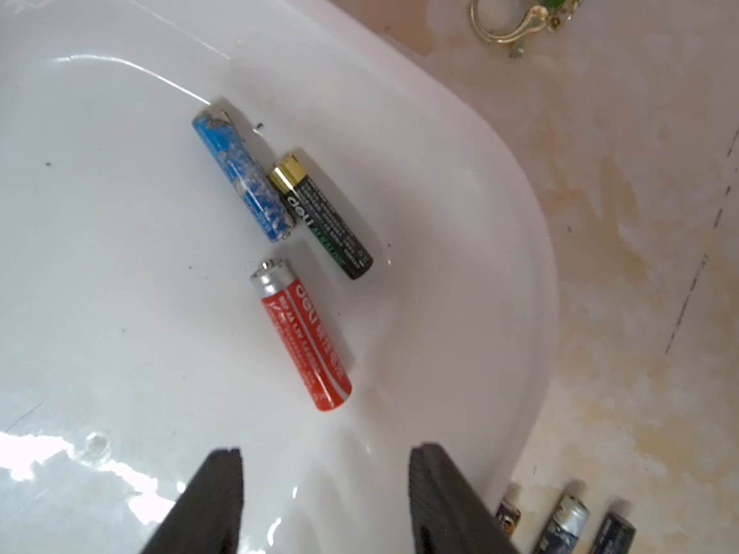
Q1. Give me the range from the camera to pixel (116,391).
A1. 13.0 centimetres.

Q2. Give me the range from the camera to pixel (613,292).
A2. 18.7 centimetres.

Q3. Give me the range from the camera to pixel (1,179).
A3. 10.9 centimetres.

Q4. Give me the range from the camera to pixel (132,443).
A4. 13.4 centimetres.

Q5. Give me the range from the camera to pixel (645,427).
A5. 20.2 centimetres.

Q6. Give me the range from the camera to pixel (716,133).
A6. 19.1 centimetres.

